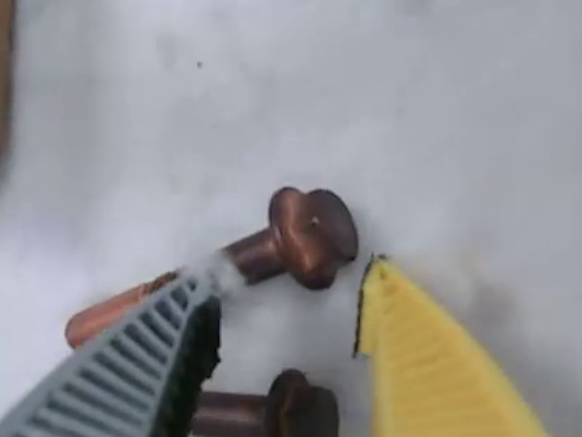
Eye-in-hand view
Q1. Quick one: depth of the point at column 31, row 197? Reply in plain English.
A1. The distance between the lens and the point at column 31, row 197 is 6.2 inches.

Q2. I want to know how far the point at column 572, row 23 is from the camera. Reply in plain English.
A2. From the lens, the point at column 572, row 23 is about 4.4 inches away.

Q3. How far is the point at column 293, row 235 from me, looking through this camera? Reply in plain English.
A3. From the lens, the point at column 293, row 235 is about 4.7 inches away.

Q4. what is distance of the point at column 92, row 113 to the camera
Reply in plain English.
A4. The scene depth at the point at column 92, row 113 is 5.8 inches.

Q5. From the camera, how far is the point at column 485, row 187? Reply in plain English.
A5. The point at column 485, row 187 sits 4.8 inches from the camera.

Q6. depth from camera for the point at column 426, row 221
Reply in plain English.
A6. The point at column 426, row 221 sits 5.0 inches from the camera.

